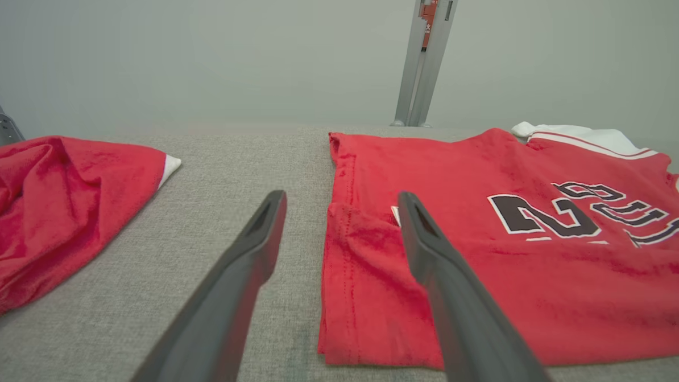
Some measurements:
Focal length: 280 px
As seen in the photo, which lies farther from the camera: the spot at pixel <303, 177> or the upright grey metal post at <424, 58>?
The upright grey metal post at <424, 58> is more distant.

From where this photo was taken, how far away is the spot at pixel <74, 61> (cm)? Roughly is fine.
Around 57 centimeters.

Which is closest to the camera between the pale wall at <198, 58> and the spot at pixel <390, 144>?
Should be the spot at pixel <390, 144>.

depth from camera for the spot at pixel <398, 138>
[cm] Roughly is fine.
Maybe 32 centimeters.

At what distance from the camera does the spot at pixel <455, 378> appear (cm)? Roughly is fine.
6 centimeters.

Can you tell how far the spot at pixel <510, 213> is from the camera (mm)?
It's about 226 millimeters away.

